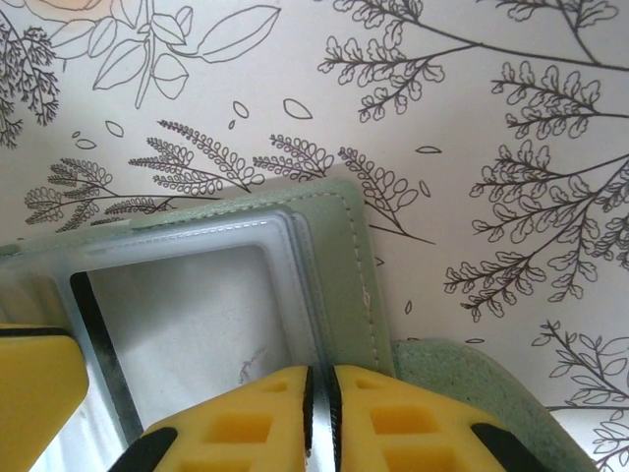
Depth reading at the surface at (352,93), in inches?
It's roughly 3.1 in from the lens.
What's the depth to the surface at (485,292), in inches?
3.3 in.
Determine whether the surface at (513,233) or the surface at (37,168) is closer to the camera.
The closer one is the surface at (513,233).
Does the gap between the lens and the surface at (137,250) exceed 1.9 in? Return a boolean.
true
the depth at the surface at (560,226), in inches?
3.0 in.
